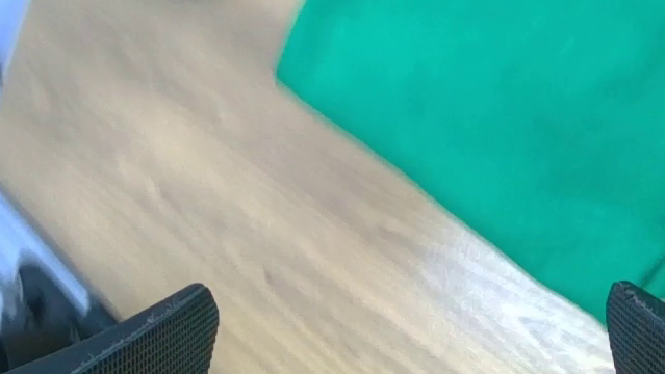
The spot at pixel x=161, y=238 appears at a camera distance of 51 cm.
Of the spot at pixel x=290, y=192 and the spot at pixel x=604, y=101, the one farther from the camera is the spot at pixel x=290, y=192.
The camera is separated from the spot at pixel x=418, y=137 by 34 cm.
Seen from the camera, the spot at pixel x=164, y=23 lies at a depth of 52 cm.
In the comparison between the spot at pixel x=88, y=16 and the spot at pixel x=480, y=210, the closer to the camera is the spot at pixel x=480, y=210.
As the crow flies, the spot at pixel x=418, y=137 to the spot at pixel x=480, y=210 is 5 cm.
